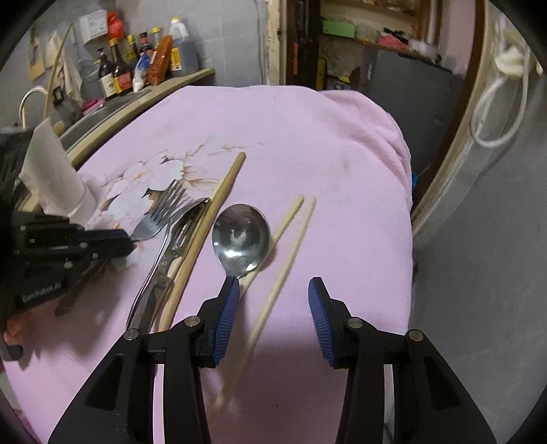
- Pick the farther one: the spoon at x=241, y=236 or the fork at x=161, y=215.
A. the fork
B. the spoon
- A
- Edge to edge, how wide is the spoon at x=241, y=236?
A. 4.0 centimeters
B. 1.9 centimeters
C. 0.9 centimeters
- A
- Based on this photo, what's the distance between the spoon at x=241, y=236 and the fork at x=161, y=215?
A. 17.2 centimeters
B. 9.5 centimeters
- B
